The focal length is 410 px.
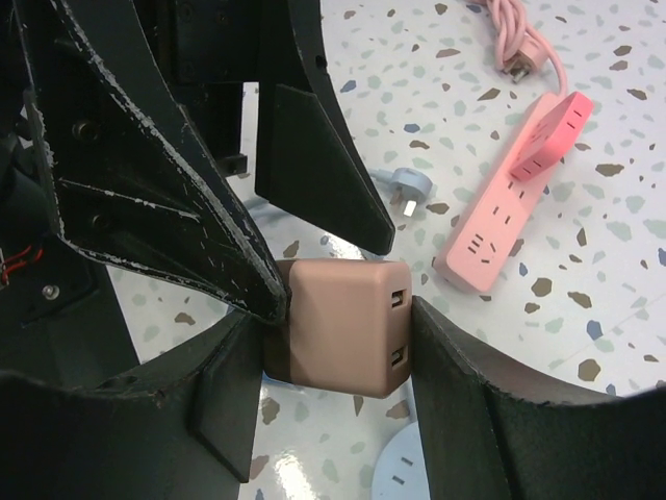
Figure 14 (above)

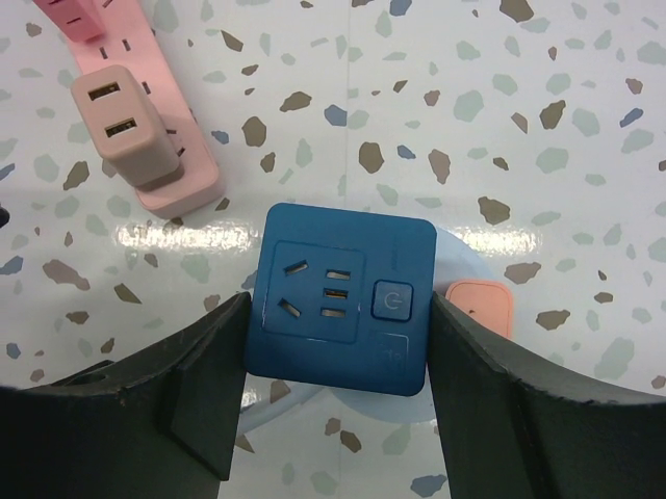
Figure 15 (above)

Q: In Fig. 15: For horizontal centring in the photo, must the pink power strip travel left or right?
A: right
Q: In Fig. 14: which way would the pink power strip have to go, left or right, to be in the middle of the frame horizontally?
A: left
